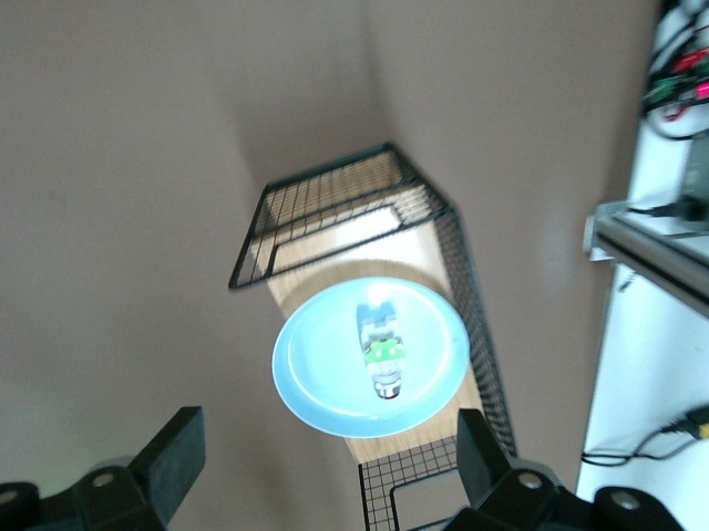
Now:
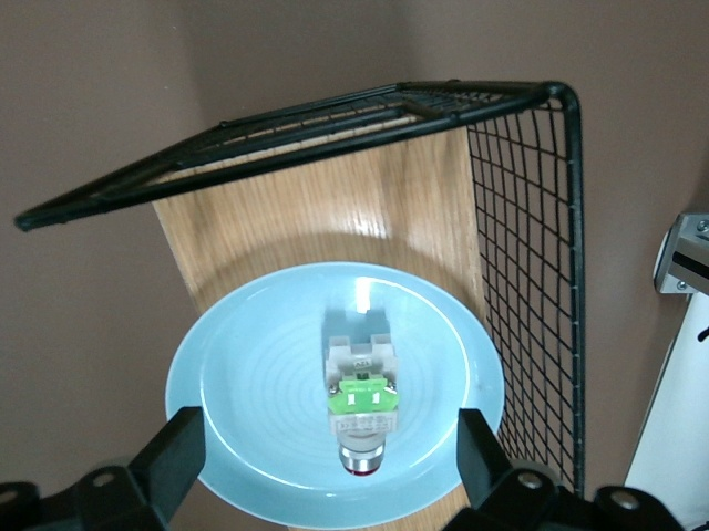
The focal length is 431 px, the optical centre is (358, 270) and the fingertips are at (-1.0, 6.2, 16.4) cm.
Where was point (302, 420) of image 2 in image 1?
[350, 371]
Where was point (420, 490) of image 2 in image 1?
[426, 408]
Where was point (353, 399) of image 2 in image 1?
[380, 354]
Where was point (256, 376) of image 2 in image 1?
[320, 349]
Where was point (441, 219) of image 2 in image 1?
[418, 246]
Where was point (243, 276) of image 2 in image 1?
[308, 292]
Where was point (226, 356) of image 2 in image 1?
[302, 340]
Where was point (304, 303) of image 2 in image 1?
[344, 303]
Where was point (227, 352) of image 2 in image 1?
[302, 337]
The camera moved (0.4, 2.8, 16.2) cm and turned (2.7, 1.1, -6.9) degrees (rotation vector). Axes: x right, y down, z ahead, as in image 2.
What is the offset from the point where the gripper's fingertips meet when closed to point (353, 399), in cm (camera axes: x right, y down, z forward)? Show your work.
Match in image 1: (380, 354)
Lens distortion: small, but there's too little parallax to triangulate reliably
Estimated depth ≈ 21.8 cm
Right of the camera = (x - centre x) * depth / focal length = (353 - 358) * 21.8 / 431 = -0.3 cm
Down from the camera = (y - centre y) * depth / focal length = (399 - 270) * 21.8 / 431 = 6.5 cm
Offset = (right, down, depth) - fingertips = (-0.3, 6.5, 21.8) - (-1.0, 6.2, 16.4) = (0.7, 0.3, 5.4) cm
Between the fingers? no
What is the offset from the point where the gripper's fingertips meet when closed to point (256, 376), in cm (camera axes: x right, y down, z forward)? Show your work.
Match in image 1: (320, 349)
Lens distortion: small
Without the rotation = (320, 349) rotated by (-2.7, -1.1, 6.9) degrees = (301, 365)
Parallax in x = 301 - 256 = 45 px
Pixels from centre = 301 - 358 = -57 px
Depth = (focal length * move right - pixels from centre * move ahead) / parallax = (431 * 0.4 - (-57) * 16.2) / 45 = (172.4 - (-923.4)) / 45 = 1095.8 / 45 = 24.4 cm
Right of the camera = (x - centre x) * depth / focal length = (256 - 358) * 24.4 / 431 = -5.8 cm
Down from the camera = (y - centre y) * depth / focal length = (376 - 270) * 24.4 / 431 = 6.0 cm
Offset = (right, down, depth) - fingertips = (-5.8, 6.0, 24.4) - (-1.0, 6.2, 16.4) = (-4.8, -0.2, 8.0) cm
Between the fingers? no
